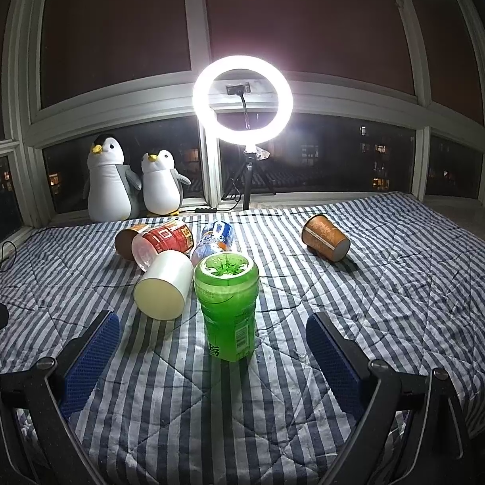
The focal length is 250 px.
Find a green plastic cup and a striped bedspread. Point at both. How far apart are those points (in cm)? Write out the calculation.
Green plastic cup: at (228, 307), depth ≈ 22.9 cm
Striped bedspread: at (389, 307), depth ≈ 30.2 cm
Offset across the image ≈ 26.6 cm
Depth offset = 30.2 - 22.9 = 7.3 cm
Total distance = √(offset across the image² + depth offset²) = √(26.6² + 7.3²) = 27.6 cm
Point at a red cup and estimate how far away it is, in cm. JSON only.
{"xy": [163, 241], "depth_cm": 42.4}
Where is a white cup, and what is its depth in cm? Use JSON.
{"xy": [165, 285], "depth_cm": 31.8}
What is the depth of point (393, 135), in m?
0.707
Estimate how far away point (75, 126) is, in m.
0.681
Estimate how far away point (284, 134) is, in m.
0.749
